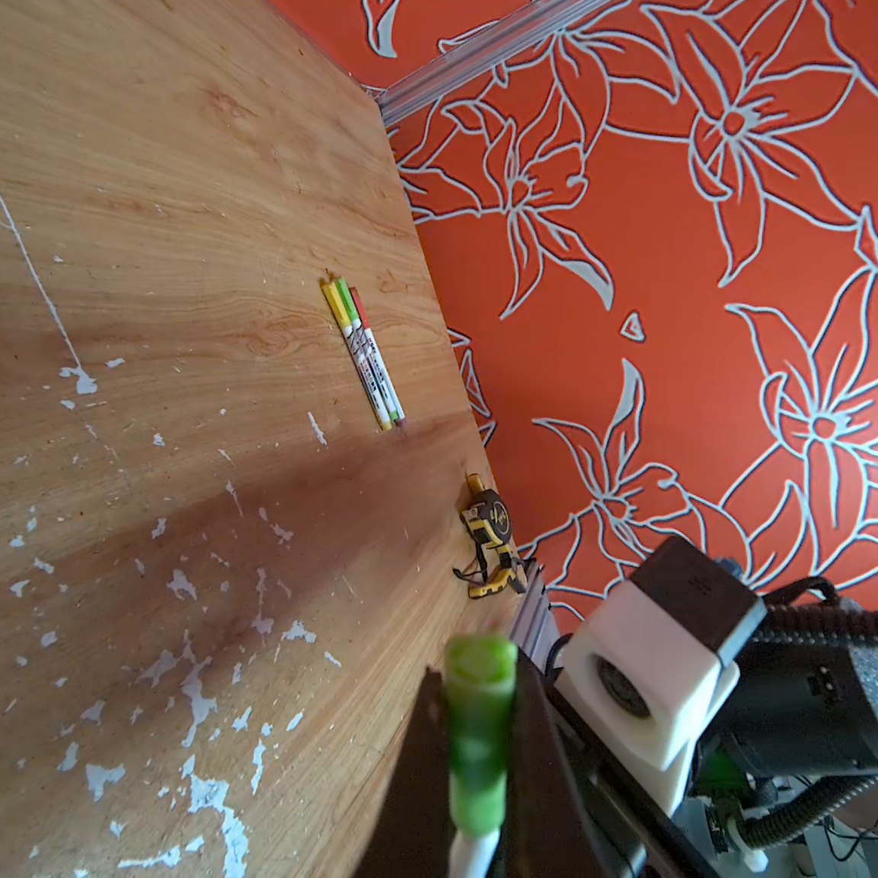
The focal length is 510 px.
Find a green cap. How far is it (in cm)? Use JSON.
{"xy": [480, 679], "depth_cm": 8.4}
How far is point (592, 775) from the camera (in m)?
0.172
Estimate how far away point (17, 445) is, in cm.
21.8
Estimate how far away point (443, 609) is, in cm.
51.6
